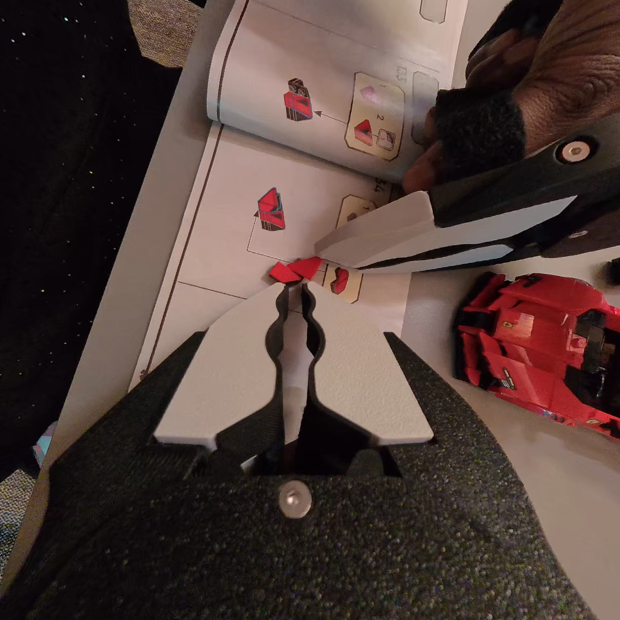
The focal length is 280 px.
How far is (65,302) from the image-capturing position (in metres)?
0.14

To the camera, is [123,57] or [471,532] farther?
[123,57]

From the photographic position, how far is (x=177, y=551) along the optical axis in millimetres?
44

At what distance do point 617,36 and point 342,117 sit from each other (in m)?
0.10

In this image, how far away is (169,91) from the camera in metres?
0.16

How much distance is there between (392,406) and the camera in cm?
7.2

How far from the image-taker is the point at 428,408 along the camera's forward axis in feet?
0.24

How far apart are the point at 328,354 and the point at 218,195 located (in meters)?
0.11

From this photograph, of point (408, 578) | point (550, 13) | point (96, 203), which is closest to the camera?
point (408, 578)

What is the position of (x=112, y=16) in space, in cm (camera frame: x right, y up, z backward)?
(-10.8, 16.0, -14.7)

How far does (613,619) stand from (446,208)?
0.24 metres

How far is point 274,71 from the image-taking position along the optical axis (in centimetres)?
14.2

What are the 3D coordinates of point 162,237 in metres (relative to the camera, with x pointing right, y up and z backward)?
(-0.076, 0.037, -0.141)

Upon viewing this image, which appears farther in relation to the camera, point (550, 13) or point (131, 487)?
point (550, 13)

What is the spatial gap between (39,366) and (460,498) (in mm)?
182

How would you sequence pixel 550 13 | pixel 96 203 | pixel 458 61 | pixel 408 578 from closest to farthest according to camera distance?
pixel 408 578, pixel 550 13, pixel 96 203, pixel 458 61

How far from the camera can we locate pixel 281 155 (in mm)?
155

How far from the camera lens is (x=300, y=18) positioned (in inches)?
6.33

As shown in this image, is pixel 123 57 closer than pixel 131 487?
No

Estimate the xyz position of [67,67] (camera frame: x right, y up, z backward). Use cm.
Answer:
(-12.0, 11.9, -13.1)

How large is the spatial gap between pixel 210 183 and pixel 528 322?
0.579ft

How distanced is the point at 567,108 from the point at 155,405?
152 mm

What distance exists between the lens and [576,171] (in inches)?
3.14
